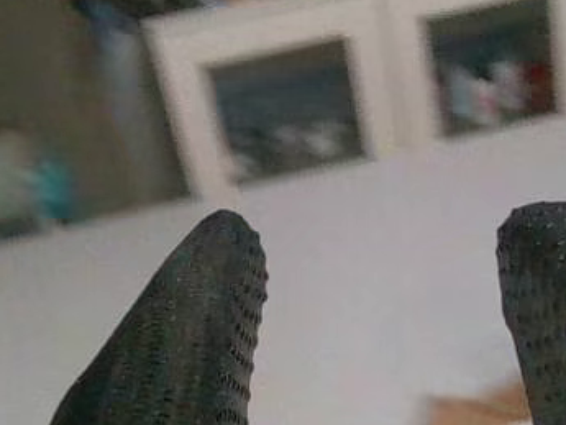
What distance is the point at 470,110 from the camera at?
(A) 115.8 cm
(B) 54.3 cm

A

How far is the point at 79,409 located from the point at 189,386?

1.0 cm

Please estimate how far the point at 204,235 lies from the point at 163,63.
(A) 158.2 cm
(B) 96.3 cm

B

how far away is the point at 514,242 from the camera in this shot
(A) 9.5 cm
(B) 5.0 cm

A

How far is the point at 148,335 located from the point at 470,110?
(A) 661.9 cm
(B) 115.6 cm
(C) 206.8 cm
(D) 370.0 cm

B

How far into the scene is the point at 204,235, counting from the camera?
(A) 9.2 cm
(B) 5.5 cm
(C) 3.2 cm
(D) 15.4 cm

A

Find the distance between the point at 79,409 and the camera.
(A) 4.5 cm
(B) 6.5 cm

B

